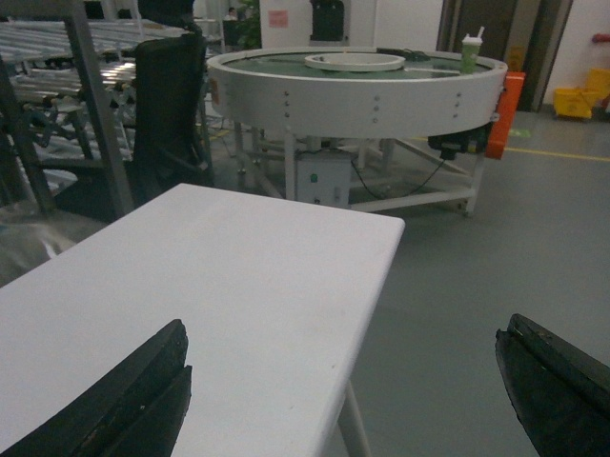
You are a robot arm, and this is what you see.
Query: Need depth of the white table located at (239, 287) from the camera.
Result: 53.3 centimeters
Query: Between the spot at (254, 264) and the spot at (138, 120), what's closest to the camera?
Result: the spot at (254, 264)
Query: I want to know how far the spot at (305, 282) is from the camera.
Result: 54.3 centimeters
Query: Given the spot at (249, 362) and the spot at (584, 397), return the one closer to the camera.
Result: the spot at (584, 397)
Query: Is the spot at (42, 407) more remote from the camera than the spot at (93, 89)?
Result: nope
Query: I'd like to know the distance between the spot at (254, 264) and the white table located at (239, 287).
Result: 5.9 centimeters
